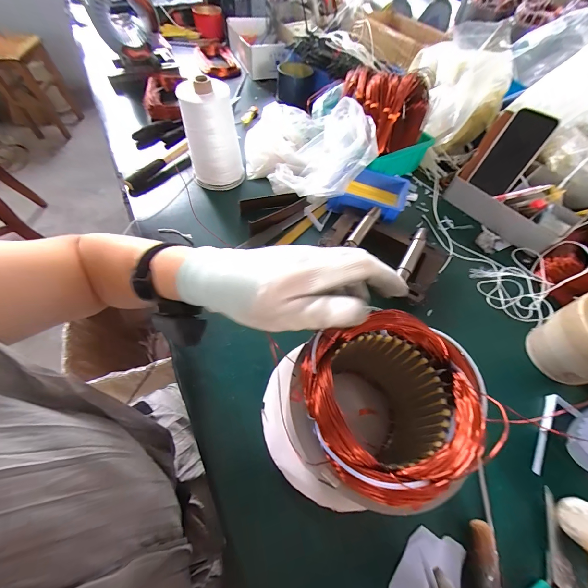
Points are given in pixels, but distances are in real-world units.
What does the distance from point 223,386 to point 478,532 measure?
329 mm

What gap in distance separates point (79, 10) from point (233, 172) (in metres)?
1.164

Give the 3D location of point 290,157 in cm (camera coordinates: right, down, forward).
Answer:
(-0.6, -28.4, 55.7)

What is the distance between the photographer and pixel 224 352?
1.277 ft

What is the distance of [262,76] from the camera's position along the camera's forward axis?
80.9 cm

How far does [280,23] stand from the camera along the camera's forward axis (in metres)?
0.837

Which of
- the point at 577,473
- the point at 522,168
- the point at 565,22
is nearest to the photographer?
the point at 577,473

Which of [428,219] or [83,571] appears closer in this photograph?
[83,571]

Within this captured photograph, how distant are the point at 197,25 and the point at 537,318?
1297 millimetres

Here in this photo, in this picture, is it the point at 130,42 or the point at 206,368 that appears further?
the point at 130,42

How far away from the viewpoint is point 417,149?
0.567 m

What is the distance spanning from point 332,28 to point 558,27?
65.0 centimetres

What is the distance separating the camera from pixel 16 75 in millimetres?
1759

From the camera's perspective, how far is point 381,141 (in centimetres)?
55.3

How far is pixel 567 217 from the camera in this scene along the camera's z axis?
48.0cm

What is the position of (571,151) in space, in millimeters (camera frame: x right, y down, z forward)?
(499, -257, 480)

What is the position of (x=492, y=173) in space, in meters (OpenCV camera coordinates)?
(0.385, -0.234, 0.520)

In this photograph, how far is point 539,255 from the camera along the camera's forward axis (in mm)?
500

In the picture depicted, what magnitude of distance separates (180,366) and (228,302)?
211 millimetres

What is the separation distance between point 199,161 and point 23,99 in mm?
2413

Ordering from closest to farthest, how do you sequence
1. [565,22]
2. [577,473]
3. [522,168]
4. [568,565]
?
[568,565] → [577,473] → [522,168] → [565,22]

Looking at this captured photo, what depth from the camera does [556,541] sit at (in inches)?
11.43

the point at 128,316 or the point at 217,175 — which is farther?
the point at 128,316
